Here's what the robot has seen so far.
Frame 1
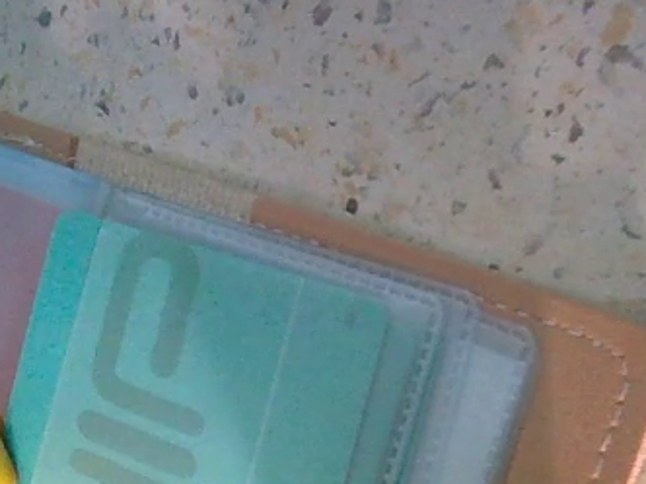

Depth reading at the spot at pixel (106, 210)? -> Roughly 124 mm.
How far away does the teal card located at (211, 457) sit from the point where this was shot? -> 103 mm, roughly.
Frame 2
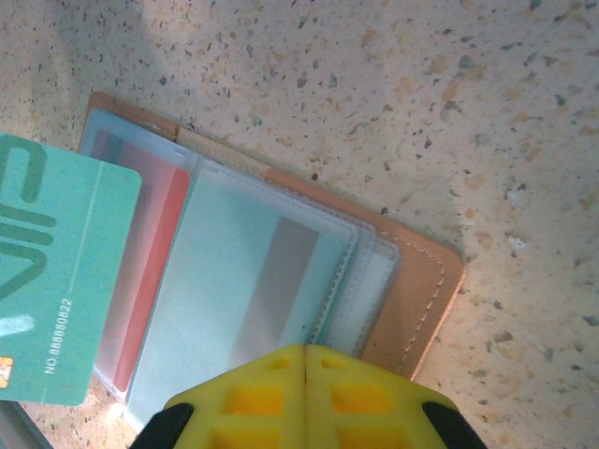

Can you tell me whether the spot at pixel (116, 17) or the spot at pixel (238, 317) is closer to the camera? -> That's the spot at pixel (238, 317).
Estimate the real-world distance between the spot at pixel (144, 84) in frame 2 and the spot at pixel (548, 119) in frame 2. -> About 135 mm, straight-line.
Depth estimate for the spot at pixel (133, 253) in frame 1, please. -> The camera is 113 mm from the spot at pixel (133, 253) in frame 1.
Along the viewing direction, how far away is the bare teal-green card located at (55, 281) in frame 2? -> Close to 117 mm.
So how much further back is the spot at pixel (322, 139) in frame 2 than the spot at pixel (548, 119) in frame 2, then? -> 28 mm, approximately.
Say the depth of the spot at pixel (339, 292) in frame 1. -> It's about 97 mm away.
